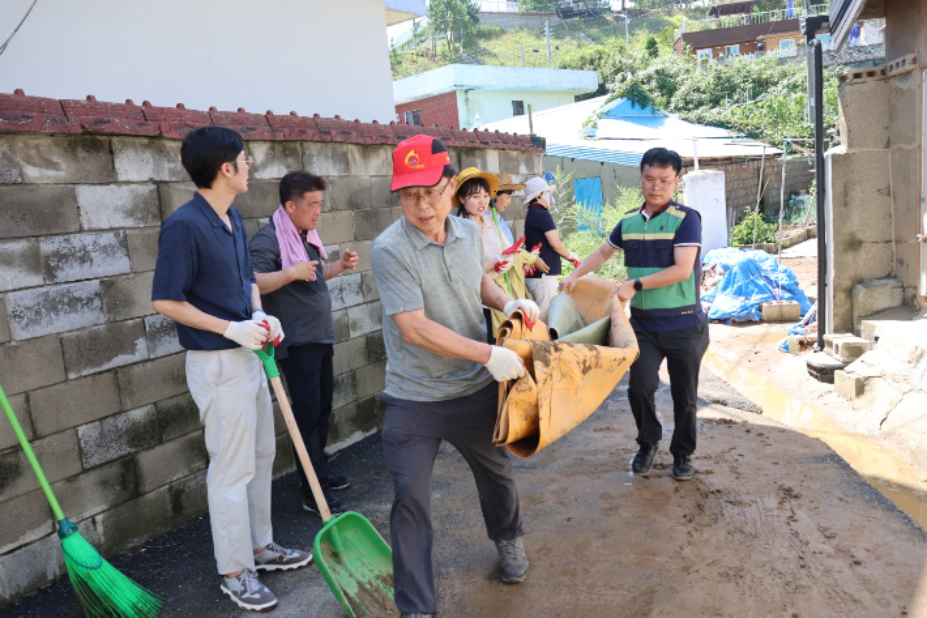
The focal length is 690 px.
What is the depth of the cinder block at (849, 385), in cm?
611.5
